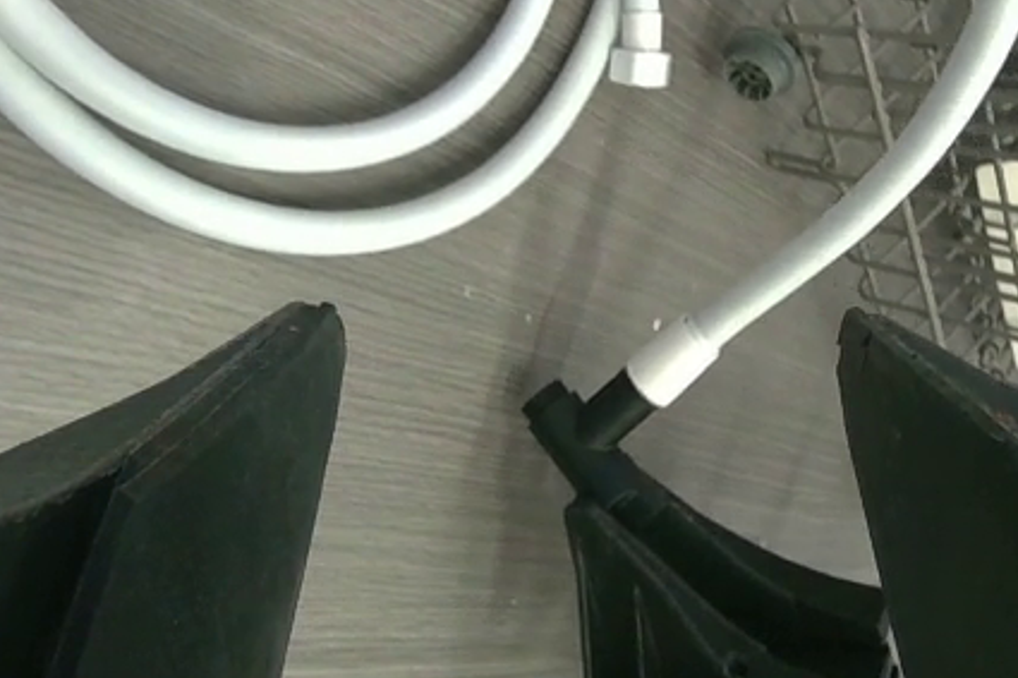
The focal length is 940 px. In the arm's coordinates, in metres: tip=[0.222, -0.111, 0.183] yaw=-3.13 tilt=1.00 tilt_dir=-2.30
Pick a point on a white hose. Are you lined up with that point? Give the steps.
White hose: pixel (13, 41)
Spot straight below the gripper: (177, 207)
Gap right in the image ~ -0.036 m
Gap up in the image ~ 0.045 m
Image right, in the arm's axes = (cos(yaw), sin(yaw)) = (cos(-3.13), sin(-3.13)) = (-1.000, -0.012)
Image up, in the arm's axes = (-sin(yaw), cos(yaw)) = (0.012, -1.000)
Move = gap right * image right + gap up * image up = -0.036 * (-1.000, -0.012) + 0.045 * (0.012, -1.000) = (0.037, -0.045) m
Target = tip + move = (0.222, -0.111) + (0.037, -0.045) = (0.259, -0.156) m
Length of the move = sqrt(0.037**2 + (-0.045)**2) = 0.058 m
Lined up (within 0.02 m)? 0.058 >= 0.02, so no
